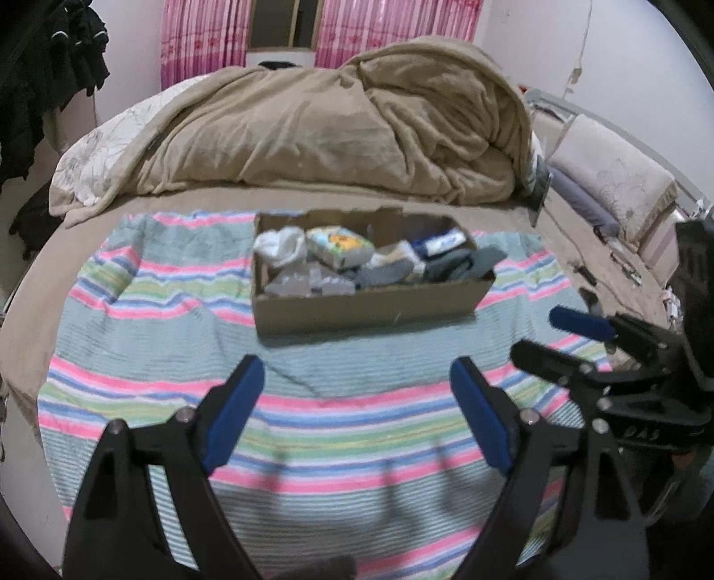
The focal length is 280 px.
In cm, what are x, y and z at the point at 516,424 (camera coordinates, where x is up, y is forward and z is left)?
(-4.3, 6.7, -5.1)

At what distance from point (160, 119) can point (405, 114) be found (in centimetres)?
53.8

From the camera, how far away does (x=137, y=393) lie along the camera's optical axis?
7.15 inches

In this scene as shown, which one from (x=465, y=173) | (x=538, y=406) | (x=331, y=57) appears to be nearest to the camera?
(x=538, y=406)

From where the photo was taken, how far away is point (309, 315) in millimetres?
245

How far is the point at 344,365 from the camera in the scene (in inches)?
9.91

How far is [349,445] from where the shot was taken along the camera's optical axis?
22.1 centimetres

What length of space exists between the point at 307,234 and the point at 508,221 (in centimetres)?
57.0

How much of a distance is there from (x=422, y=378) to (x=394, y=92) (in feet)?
1.935

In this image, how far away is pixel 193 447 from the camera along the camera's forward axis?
0.201 feet

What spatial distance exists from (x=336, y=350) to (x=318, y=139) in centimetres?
40.5

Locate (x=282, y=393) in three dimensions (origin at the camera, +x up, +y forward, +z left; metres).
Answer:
(-0.096, 0.233, 0.067)

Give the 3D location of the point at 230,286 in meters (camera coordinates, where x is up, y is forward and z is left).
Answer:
(0.002, 0.291, 0.143)

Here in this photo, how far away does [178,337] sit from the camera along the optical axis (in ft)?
0.784

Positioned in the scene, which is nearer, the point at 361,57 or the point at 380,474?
the point at 380,474

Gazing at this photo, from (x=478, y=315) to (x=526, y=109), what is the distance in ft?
1.712

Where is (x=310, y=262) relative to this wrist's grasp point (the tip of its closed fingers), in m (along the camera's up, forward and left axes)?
(0.059, 0.118, 0.040)

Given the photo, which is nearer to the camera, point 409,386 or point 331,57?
point 409,386

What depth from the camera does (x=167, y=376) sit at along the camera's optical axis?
0.206 meters

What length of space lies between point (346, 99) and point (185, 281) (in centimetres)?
50.8

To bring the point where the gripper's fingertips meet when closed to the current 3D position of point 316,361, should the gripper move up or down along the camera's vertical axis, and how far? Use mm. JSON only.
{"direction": "down", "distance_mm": 34}

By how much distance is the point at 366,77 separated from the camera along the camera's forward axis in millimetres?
559

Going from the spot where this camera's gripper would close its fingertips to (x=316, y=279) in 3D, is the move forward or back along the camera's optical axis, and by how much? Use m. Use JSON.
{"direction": "forward", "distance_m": 0.104}

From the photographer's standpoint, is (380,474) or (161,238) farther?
(161,238)

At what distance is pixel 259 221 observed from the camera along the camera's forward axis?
11.02 inches

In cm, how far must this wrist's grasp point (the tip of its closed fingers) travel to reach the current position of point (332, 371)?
12.6

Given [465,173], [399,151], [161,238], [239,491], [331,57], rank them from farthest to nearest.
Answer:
[331,57]
[465,173]
[399,151]
[161,238]
[239,491]
